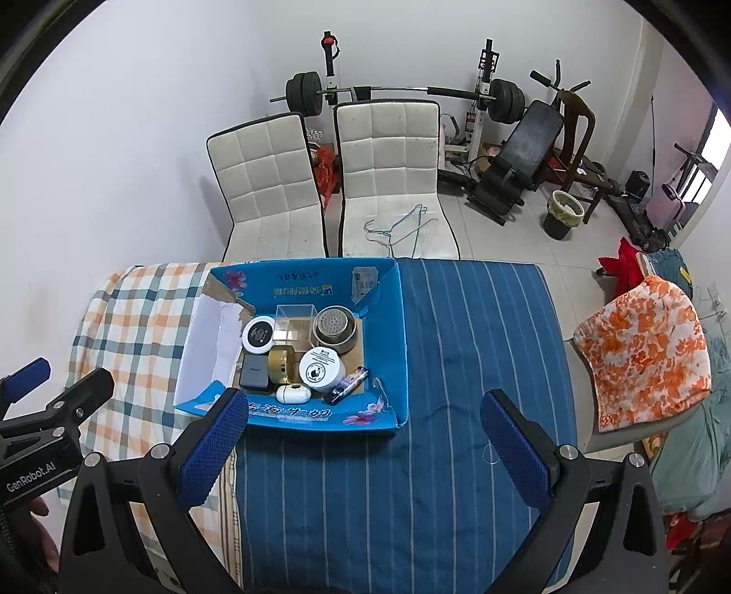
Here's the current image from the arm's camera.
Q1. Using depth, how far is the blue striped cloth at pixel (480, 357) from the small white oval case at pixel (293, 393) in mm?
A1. 327 mm

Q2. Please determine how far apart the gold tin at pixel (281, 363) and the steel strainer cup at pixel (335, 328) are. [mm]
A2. Approximately 102 mm.

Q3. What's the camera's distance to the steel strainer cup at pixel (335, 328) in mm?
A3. Close to 441 mm.

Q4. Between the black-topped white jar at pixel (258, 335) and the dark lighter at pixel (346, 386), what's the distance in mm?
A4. Roughly 186 mm.

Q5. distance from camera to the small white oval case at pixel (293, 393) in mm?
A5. It's about 419 mm away.

